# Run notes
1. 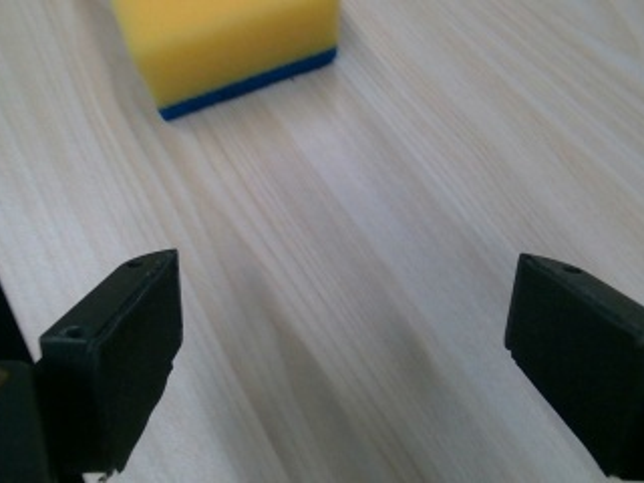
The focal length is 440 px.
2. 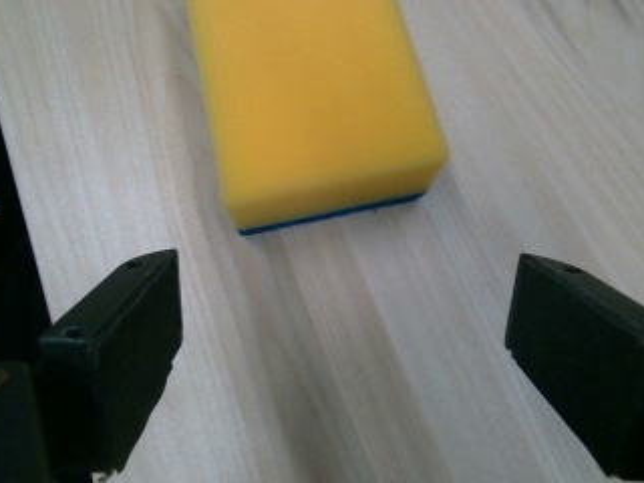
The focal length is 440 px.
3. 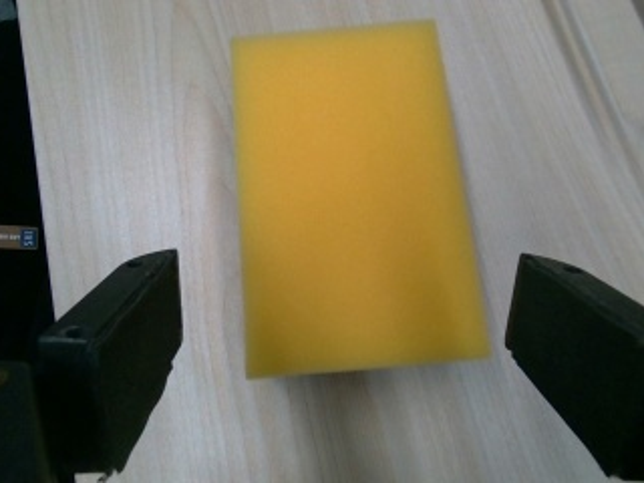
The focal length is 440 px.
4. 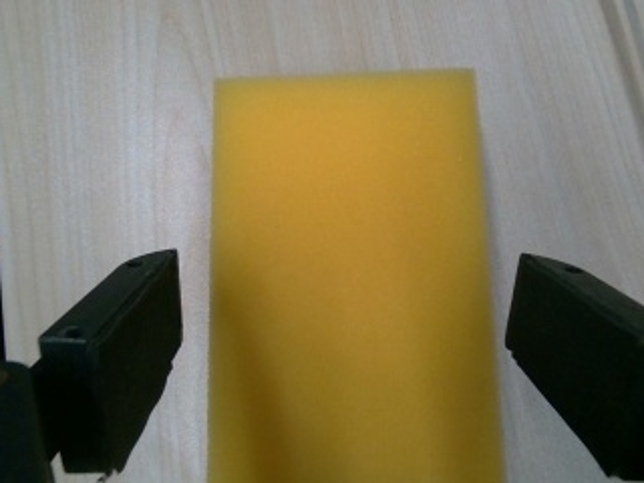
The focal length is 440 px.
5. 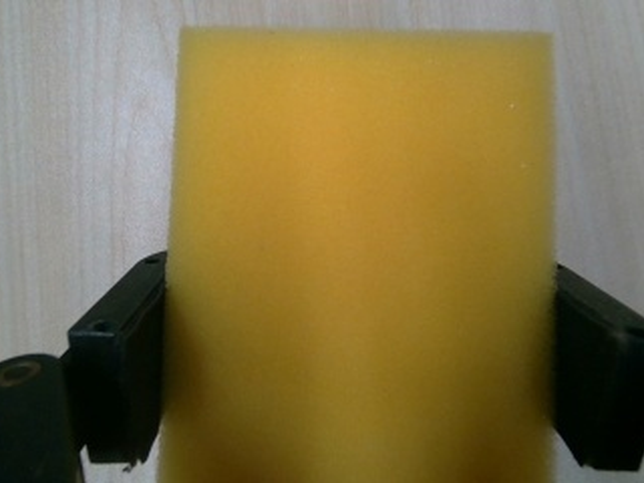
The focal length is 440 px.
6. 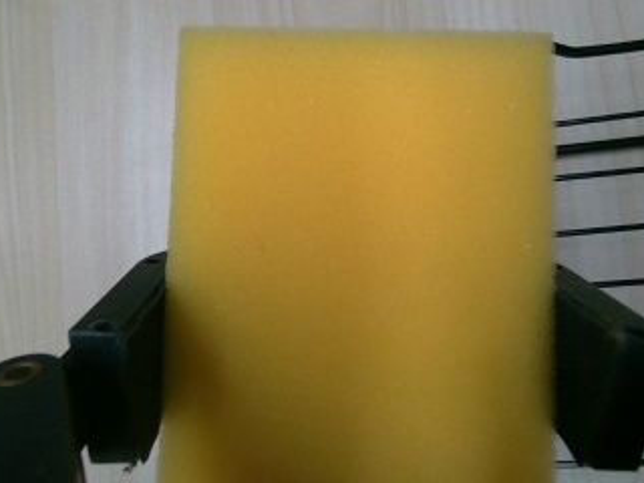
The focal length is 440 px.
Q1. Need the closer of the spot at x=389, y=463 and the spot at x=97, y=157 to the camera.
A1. the spot at x=389, y=463

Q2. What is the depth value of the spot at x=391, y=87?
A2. 2.9in

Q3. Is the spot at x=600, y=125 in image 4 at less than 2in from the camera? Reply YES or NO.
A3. NO

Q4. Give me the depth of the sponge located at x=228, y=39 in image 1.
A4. 5.3in

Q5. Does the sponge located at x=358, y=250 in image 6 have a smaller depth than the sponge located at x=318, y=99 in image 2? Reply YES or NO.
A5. YES

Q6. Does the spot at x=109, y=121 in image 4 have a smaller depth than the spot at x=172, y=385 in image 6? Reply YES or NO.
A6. NO

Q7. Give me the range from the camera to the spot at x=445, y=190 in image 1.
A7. 6.0in

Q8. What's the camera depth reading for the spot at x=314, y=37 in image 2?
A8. 5.5in

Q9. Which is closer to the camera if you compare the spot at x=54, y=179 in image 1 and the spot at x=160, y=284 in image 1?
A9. the spot at x=160, y=284 in image 1

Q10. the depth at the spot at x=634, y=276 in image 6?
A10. 6.7in

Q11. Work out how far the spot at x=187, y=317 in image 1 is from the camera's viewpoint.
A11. 5.3in

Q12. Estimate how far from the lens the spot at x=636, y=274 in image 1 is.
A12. 5.7in

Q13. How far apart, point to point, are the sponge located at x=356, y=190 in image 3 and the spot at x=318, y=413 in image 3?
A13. 3.1in

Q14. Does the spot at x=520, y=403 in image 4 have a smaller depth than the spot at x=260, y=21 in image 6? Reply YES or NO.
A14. YES

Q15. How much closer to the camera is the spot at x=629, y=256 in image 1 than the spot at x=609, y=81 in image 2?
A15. 1.3in

